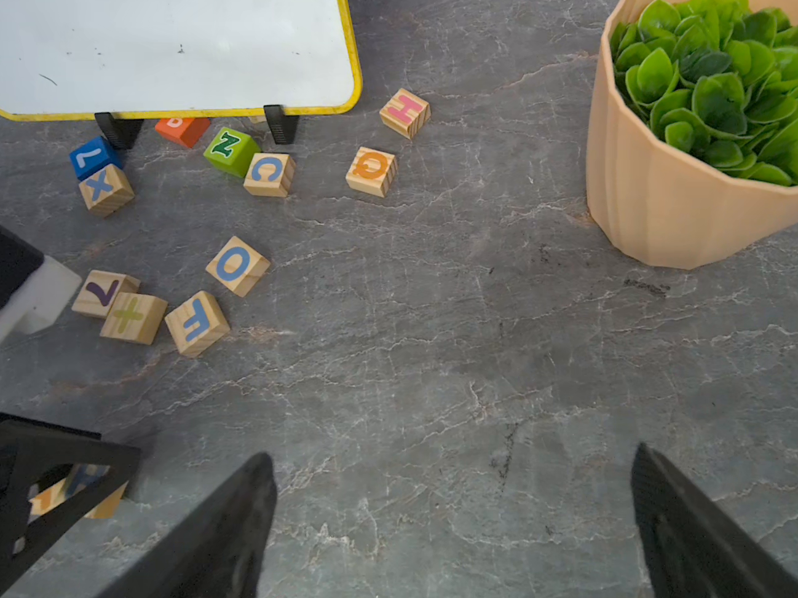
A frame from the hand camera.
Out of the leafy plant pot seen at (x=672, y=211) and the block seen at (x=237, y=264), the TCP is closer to the leafy plant pot.
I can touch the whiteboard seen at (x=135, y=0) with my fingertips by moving 23 cm to the left, 10 cm up and 27 cm forward.
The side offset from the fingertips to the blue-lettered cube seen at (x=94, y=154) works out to 30 cm to the left.
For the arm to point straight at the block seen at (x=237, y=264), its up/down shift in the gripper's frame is 5 cm down.
